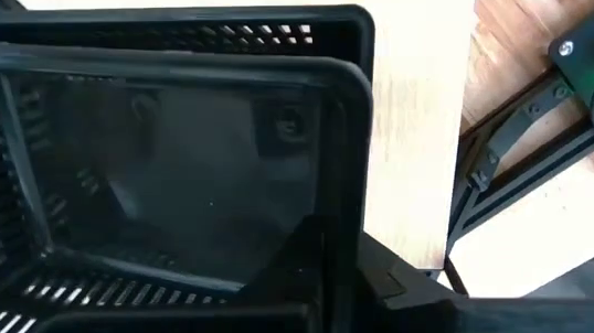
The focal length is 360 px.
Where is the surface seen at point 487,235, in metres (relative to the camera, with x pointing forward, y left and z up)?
(0.355, -0.187, -0.068)

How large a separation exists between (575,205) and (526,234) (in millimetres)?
50

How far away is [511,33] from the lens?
0.294 meters

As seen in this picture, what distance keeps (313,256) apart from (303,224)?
0.021m

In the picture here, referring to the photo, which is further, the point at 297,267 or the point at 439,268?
the point at 439,268

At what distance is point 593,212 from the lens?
1.116 feet

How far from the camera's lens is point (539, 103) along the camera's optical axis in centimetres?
28.6

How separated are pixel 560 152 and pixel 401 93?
0.712 ft

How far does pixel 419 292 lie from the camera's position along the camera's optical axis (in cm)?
6.2

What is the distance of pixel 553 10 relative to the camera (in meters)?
0.285

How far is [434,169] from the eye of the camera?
0.189 meters

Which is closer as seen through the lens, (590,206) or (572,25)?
(572,25)

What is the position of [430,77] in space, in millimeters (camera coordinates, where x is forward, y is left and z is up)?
(174, -64, 43)

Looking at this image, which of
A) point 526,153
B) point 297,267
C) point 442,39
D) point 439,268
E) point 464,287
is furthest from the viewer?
point 464,287

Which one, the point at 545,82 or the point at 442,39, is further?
the point at 545,82

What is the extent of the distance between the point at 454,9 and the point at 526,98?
0.570ft

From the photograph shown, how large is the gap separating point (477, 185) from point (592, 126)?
11.9 centimetres

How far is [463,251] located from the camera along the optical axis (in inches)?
14.26

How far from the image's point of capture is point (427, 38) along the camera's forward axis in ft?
0.552

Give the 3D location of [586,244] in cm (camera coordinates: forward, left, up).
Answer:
(35.2, -28.4, -7.6)

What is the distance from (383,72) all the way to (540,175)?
0.226 meters

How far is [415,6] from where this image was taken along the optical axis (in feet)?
0.536

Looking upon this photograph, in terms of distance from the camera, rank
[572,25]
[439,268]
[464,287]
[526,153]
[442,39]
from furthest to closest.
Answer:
1. [464,287]
2. [526,153]
3. [572,25]
4. [439,268]
5. [442,39]
